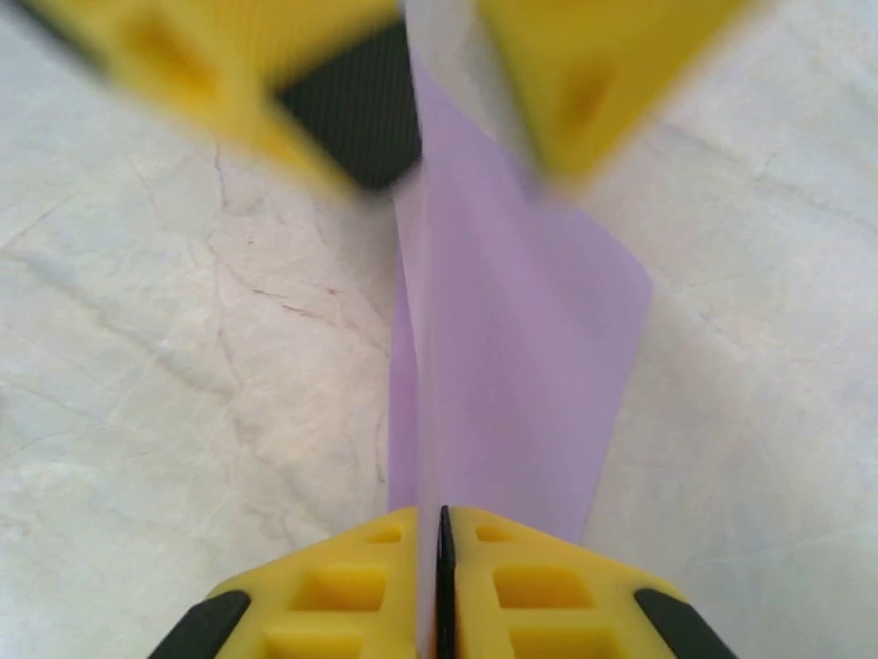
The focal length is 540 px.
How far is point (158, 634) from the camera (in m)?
0.099
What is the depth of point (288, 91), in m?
0.060
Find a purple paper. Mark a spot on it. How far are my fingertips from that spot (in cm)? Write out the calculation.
Where the fingertips would meet: pixel (441, 534), depth ≈ 9.3 cm
Purple paper: pixel (523, 302), depth ≈ 15.0 cm
Forward = object depth - fingertip depth = 15.0 - 9.3 = 5.7 cm
Right of the fingertips ≈ 2.4 cm
Down from the fingertips ≈ -4.3 cm
Distance = √(forward² + right² + down²) = √(5.7² + 2.4² + (-4.3)²) = 7.5 cm
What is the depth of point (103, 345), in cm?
12.2
